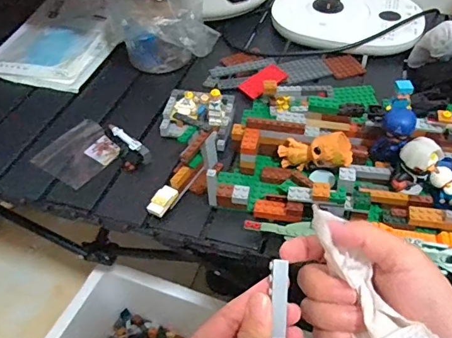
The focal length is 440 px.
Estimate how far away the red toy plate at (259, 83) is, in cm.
59.2
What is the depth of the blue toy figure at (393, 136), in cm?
46.4
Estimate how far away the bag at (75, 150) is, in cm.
50.9
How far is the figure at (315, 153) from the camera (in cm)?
47.1
